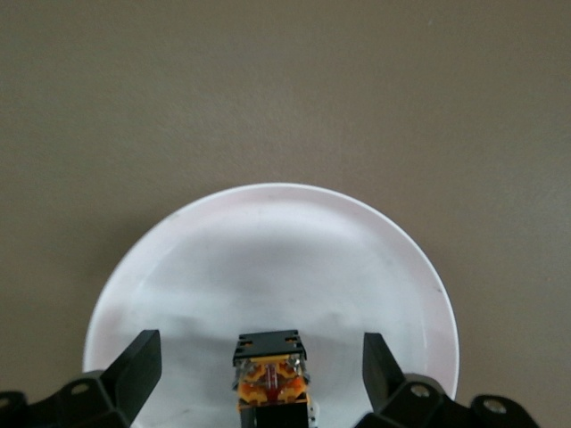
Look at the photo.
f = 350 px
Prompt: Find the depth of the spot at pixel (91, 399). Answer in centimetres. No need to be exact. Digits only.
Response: 10

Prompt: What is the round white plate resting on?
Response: A plain brownish surface

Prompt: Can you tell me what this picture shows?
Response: A pale round plate lies on a plain brownish surface, with two black gripper fingers and a small black and orange object at the bottom of the view.

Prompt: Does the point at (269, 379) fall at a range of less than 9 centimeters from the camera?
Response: no

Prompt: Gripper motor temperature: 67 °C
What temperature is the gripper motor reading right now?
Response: 67 °C

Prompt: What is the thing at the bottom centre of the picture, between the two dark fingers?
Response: It is a small blocky object with a black top and a see-through orange and yellow middle.

